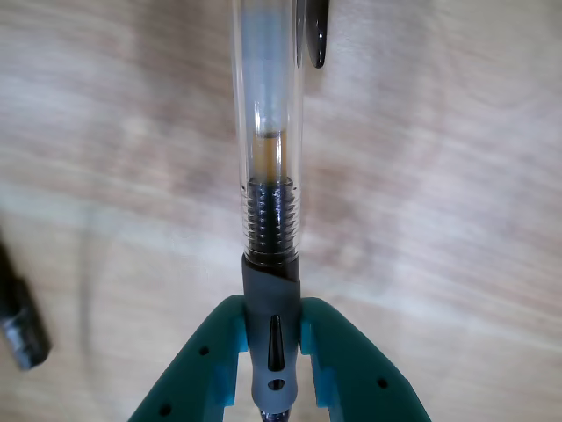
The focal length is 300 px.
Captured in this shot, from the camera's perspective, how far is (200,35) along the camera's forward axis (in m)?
0.140

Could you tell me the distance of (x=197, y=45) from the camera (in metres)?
0.141

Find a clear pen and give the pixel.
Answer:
[268, 158]
